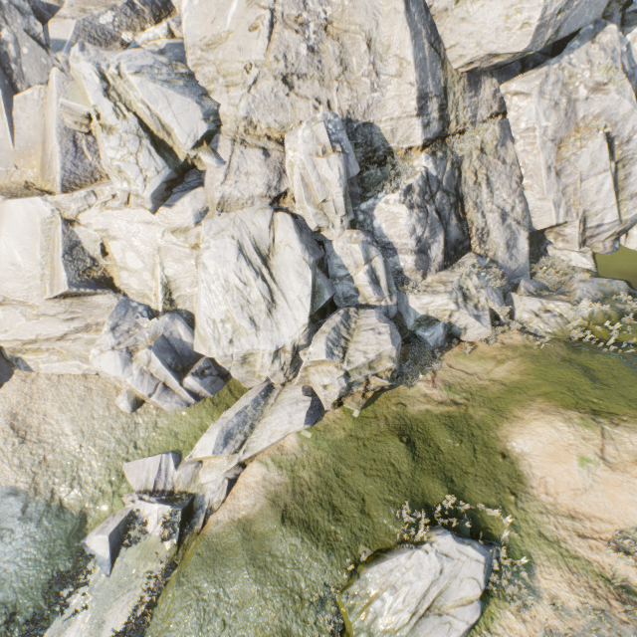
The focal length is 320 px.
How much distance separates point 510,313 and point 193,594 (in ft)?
48.0

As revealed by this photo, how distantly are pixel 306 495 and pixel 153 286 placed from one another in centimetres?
995

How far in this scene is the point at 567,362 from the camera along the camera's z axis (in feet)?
35.6

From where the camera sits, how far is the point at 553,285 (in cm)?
1441

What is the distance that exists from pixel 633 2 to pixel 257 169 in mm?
16435

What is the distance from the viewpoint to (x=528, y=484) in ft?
29.5

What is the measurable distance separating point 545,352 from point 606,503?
15.9 feet

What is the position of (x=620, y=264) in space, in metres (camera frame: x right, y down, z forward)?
(13.86, -2.49, 14.62)

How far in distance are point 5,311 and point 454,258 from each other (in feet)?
62.4

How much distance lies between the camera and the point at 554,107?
12703 millimetres

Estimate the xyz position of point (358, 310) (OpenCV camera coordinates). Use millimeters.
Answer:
(1536, -322, 12133)

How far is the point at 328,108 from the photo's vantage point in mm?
12414

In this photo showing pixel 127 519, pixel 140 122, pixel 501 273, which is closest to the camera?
pixel 127 519

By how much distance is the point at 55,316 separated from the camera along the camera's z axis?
13211mm

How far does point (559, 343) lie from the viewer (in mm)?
11594

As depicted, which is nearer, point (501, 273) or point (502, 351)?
point (502, 351)

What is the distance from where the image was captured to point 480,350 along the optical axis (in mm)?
12312

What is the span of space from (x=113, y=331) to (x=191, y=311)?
308 cm

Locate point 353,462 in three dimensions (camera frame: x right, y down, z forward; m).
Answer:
(1.14, 4.65, 10.30)

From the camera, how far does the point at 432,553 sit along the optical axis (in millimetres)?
7965

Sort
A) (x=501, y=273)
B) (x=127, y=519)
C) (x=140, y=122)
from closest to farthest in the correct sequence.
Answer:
(x=127, y=519), (x=140, y=122), (x=501, y=273)

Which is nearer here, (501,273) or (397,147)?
(397,147)
